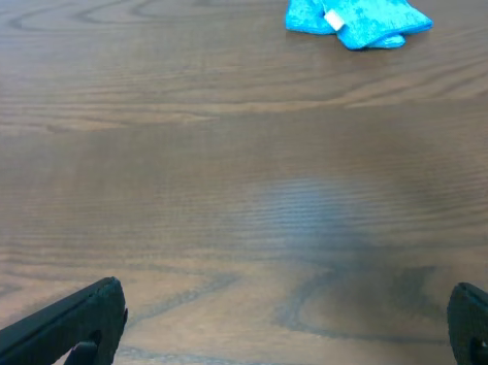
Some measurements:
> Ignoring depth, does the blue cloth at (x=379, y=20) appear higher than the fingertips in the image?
yes
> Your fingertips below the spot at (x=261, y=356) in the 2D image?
no
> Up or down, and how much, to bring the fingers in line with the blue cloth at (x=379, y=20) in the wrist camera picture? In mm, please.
up: 84 mm
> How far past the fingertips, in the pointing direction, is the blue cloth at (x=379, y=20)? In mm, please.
362 mm
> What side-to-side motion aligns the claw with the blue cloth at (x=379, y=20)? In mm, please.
right: 110 mm
